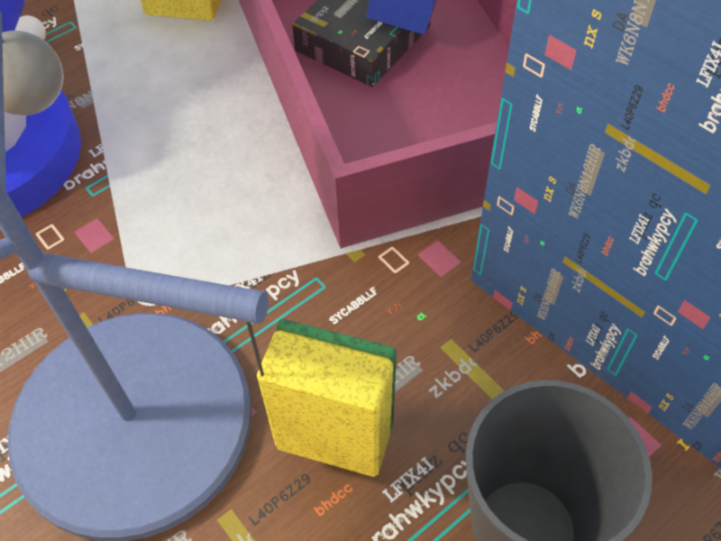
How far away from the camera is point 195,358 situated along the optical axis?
0.511 metres

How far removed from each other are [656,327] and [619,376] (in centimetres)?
6.5

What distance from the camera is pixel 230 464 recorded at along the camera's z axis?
47.5 centimetres

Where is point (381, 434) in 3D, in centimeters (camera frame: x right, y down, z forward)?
(1.1, 8.3, 41.9)

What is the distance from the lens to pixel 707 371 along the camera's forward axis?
1.418ft

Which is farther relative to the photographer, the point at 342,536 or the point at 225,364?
the point at 225,364

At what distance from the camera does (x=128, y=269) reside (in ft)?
1.141

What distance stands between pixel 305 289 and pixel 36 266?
0.225 m

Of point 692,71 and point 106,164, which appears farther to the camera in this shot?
point 106,164

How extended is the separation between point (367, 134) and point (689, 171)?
1.010 feet

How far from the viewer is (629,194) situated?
1.283 feet

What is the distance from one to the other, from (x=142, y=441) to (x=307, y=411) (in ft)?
0.428

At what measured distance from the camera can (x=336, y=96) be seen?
25.54 inches

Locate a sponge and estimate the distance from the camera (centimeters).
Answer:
(329, 396), 38.3 centimeters

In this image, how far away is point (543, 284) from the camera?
49.3cm

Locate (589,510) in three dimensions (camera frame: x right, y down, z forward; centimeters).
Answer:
(12.0, 12.6, 43.6)

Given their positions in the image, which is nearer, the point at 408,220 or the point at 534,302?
the point at 534,302

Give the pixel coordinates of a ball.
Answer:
(29, 73)

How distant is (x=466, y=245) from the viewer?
22.49 inches
